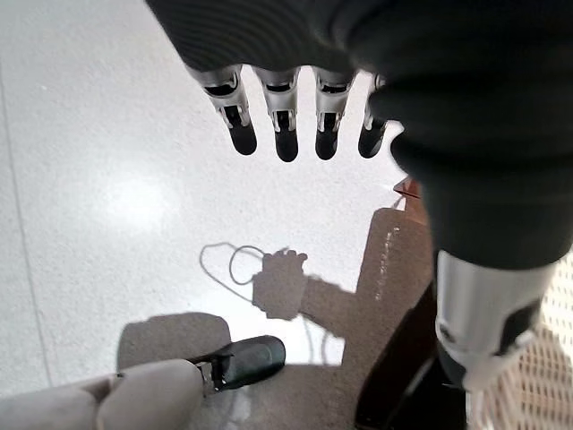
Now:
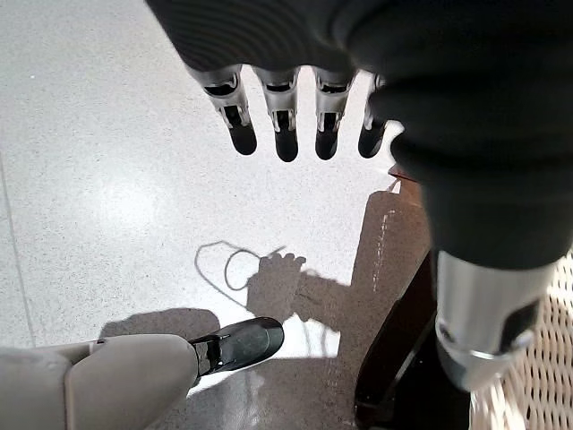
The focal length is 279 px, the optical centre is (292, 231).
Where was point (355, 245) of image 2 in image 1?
[360, 264]
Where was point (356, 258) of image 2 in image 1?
[360, 275]
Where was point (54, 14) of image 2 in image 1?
[65, 23]
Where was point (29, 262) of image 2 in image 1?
[41, 276]
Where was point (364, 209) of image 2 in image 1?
[370, 226]
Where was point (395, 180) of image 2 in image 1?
[400, 197]
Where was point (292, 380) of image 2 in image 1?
[293, 397]
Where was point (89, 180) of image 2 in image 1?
[98, 194]
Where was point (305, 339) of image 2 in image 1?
[307, 357]
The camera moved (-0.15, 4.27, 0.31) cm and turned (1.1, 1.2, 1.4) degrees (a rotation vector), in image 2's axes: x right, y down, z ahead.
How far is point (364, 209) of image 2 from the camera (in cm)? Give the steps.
Same point in image 1: (370, 226)
Lens distortion: small
Corrected for the turn = (370, 226) rotated by (-1.1, -1.2, -1.4) degrees = (364, 230)
Parallax in y = 230 − 209 = 21 px
Pixels from centre = 230 − 231 = -1 px
Depth = (focal length × move down − pixels from centre × move ahead) / parallax = (279 × 4.27 − (-1) × 0.31) / 21 = (1191.33 − (-0.31)) / 21 = 1191.64 / 21 = 56.7 cm
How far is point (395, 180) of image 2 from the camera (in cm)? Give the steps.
Same point in image 1: (400, 197)
Lens distortion: small
Corrected for the turn = (400, 197) rotated by (-1.1, -1.2, -1.4) degrees = (392, 200)
Parallax in y = 200 − 180 = 20 px
Pixels from centre = 200 − 231 = -31 px
Depth = (focal length × move down − pixels from centre × move ahead) / parallax = (279 × 4.27 − (-31) × 0.31) / 20 = (1191.33 − (-9.61)) / 20 = 1200.94 / 20 = 60.0 cm
